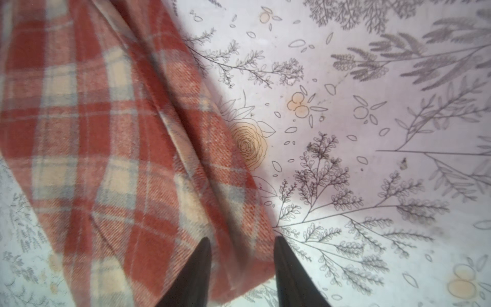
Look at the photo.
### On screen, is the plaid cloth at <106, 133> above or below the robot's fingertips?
above

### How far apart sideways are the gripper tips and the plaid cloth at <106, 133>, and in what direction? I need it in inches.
4.8 in to the left

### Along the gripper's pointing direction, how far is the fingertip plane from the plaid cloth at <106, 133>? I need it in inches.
approximately 3.4 in

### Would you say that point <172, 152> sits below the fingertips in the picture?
no

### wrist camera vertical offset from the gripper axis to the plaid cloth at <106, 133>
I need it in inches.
1.1 in up

